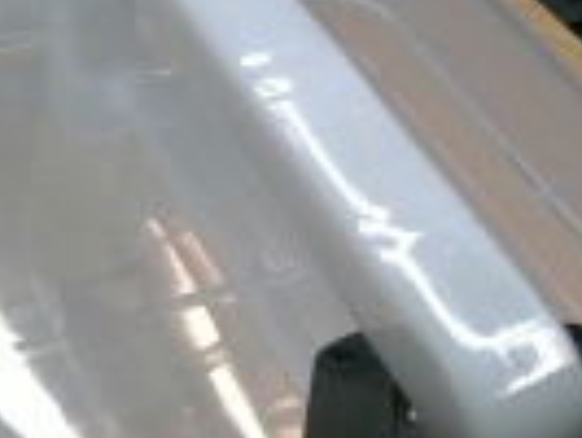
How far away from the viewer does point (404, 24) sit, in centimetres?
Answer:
about 48.8 cm
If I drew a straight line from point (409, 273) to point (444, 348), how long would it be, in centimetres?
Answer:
about 0.8 cm
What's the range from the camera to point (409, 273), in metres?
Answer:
about 0.090 m
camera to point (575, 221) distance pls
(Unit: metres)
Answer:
about 0.409 m
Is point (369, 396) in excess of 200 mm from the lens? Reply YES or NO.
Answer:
NO
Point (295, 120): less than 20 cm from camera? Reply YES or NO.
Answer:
YES
